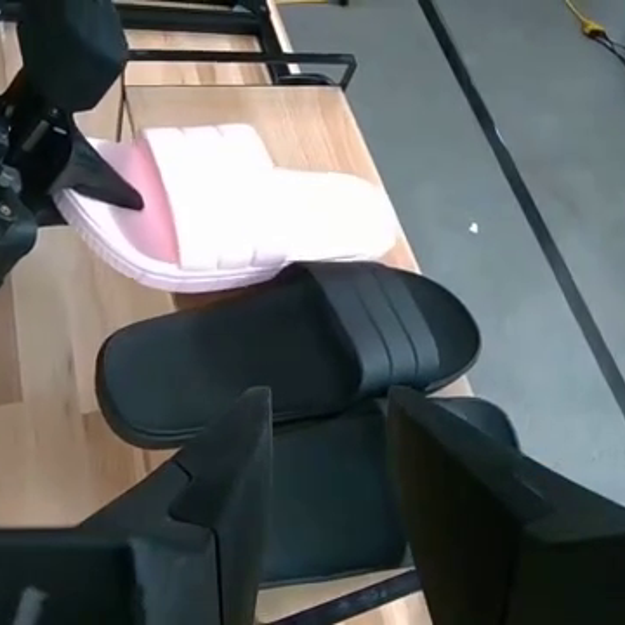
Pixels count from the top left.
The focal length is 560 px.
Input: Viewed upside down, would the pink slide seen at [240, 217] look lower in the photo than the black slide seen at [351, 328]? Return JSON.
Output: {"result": "yes"}
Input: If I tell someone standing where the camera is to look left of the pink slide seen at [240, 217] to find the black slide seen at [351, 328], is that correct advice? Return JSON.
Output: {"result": "no"}
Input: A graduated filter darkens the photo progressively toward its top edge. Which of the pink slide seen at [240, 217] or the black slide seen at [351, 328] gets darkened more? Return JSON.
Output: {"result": "the pink slide"}
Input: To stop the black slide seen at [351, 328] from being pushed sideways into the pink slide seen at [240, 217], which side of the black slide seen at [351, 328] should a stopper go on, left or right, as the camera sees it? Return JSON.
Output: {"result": "left"}
